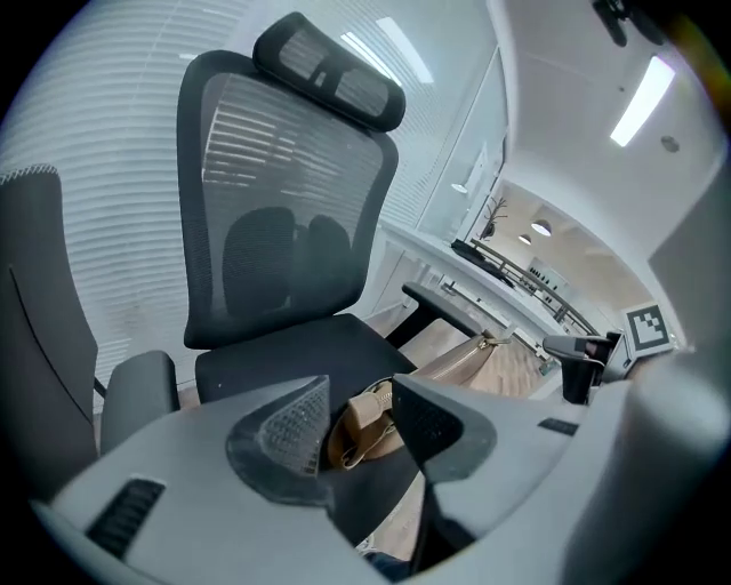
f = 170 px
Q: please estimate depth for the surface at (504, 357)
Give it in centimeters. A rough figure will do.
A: About 175 centimeters
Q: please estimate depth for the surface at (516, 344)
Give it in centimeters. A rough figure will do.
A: About 221 centimeters
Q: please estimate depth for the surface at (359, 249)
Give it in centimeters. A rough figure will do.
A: About 48 centimeters
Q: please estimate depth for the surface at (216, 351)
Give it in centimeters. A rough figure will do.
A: About 31 centimeters
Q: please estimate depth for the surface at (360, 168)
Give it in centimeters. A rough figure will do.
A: About 39 centimeters
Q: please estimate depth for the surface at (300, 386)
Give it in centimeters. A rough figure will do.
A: About 9 centimeters
